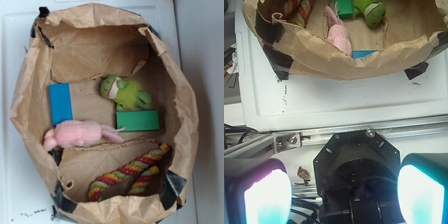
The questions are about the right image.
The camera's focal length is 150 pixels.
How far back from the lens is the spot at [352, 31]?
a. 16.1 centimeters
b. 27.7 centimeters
b.
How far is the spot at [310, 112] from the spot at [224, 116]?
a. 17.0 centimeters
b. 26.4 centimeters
a.
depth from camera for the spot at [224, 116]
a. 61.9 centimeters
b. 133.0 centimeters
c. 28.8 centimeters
c.
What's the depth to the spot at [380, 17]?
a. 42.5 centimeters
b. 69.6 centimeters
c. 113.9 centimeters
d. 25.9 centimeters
d.
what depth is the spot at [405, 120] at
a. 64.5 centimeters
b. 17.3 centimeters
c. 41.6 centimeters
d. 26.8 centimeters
d.
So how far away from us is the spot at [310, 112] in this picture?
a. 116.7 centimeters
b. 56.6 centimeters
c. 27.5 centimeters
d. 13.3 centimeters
c.
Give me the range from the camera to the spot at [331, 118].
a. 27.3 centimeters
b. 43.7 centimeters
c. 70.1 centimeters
a.
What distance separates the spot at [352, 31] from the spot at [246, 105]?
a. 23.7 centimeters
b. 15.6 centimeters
a.
